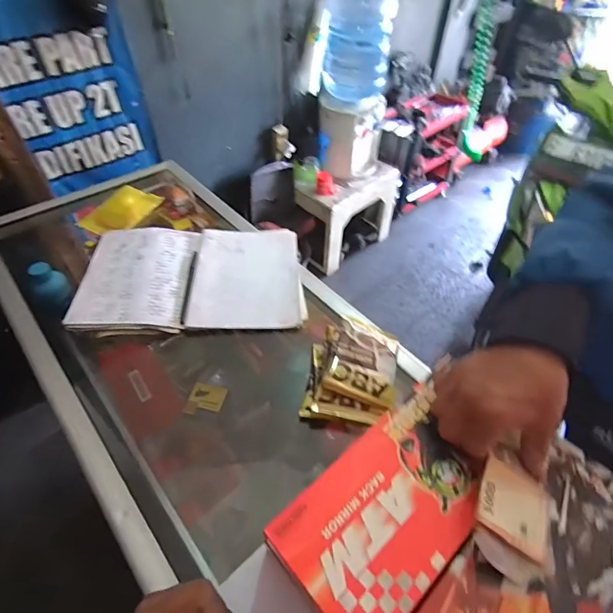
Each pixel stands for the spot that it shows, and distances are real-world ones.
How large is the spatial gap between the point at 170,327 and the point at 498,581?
449 mm

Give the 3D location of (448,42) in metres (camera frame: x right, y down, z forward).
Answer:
(0.779, -1.451, 2.166)

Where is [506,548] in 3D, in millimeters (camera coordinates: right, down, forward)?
(155, 188, 306)

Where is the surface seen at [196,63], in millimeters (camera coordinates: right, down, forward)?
(-374, -826, 1343)

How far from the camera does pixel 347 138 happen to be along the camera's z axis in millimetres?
1745

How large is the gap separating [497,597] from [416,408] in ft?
0.508

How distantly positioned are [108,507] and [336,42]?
1.730 m

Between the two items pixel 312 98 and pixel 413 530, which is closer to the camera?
pixel 413 530

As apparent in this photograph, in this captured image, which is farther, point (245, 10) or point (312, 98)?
point (312, 98)

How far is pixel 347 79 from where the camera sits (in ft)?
5.378

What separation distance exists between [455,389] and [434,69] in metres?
2.437

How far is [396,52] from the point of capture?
1.949 metres

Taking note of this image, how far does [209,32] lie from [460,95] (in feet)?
4.989

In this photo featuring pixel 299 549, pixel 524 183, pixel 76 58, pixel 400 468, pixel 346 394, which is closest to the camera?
pixel 299 549

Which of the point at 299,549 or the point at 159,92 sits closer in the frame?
the point at 299,549

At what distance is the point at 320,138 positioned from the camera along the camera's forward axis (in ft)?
5.786

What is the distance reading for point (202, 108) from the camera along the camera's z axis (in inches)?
56.99

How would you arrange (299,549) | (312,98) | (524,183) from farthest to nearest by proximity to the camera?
(312,98), (524,183), (299,549)

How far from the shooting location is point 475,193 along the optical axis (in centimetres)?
253.8

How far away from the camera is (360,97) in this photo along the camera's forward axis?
1.683 m

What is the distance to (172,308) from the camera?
0.560 m

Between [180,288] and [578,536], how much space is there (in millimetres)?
533

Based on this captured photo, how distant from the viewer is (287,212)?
6.629ft
